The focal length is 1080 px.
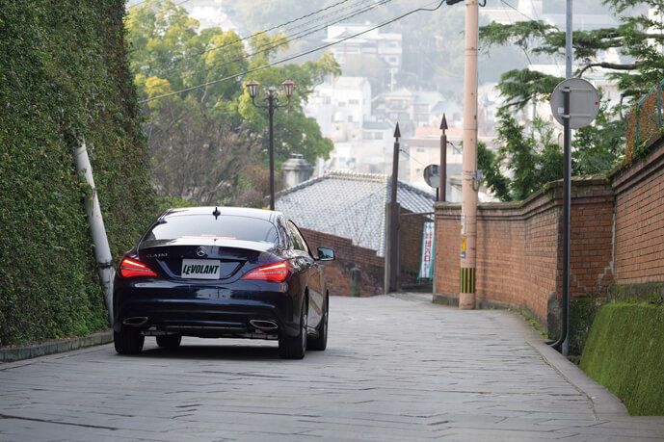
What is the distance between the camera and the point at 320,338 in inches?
467

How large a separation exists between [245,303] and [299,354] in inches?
37.6

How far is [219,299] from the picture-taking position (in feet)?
32.4

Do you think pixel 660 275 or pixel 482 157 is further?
pixel 482 157

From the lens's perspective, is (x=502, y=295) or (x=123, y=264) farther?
(x=502, y=295)

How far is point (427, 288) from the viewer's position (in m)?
37.0

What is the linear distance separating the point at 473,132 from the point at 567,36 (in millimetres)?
4028

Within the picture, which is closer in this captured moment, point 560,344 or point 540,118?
point 560,344

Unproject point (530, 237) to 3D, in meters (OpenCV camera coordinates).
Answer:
(3.17, 0.26, 17.28)

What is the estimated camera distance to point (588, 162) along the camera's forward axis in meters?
24.7

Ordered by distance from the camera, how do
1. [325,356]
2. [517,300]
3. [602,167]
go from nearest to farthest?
[325,356], [517,300], [602,167]

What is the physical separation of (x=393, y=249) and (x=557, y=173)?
11.1 m

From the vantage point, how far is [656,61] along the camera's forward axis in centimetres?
2308

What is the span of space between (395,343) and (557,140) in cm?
1583

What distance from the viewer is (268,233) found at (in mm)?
10703

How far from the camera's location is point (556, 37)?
90.6 feet

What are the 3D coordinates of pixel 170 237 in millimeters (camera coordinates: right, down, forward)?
(-1561, 158, 10445)

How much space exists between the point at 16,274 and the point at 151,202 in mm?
6346

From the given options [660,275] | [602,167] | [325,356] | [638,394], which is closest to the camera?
[638,394]

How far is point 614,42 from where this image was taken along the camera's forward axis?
2669cm

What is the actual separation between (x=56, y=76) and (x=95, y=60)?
200 centimetres

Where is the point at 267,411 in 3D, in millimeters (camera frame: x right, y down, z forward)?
(-410, 1213, 6883)

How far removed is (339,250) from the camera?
47781 mm
